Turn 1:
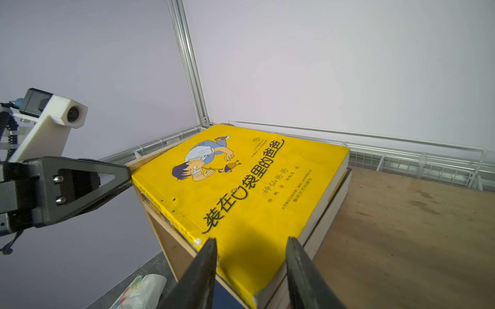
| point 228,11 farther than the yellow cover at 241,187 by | 338 mm |
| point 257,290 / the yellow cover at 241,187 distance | 74 mm |
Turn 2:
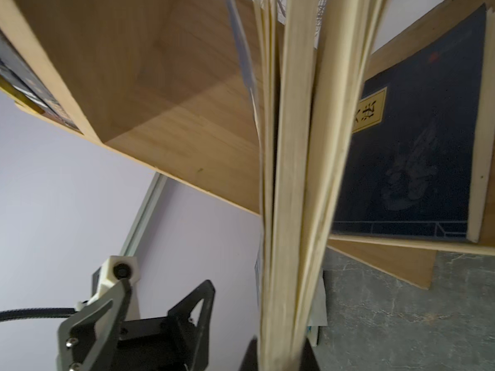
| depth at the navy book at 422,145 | 169 mm |
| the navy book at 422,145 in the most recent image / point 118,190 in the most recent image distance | 654 mm |
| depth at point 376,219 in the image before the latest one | 159 mm |
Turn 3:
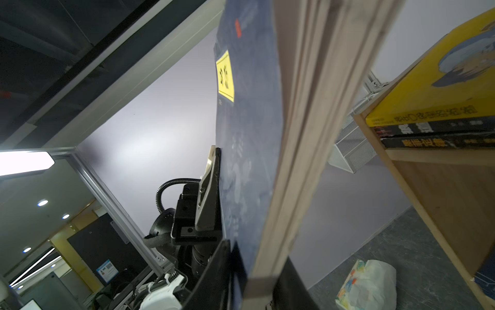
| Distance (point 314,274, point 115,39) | 2253 mm |
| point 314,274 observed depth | 659 mm |
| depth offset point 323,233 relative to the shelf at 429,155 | 494 mm |
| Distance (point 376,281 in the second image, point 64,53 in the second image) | 475 mm |
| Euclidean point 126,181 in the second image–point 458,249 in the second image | 673 mm |
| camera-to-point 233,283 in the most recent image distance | 82 mm |
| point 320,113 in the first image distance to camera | 400 mm |
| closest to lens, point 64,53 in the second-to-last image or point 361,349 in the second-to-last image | point 64,53 in the second-to-last image |
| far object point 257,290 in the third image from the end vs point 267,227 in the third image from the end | point 267,227 in the third image from the end |
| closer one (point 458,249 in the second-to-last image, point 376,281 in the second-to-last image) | point 458,249 in the second-to-last image |
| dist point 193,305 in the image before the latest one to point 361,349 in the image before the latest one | 301 mm |
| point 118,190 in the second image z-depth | 681 mm |
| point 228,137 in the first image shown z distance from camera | 238 mm |
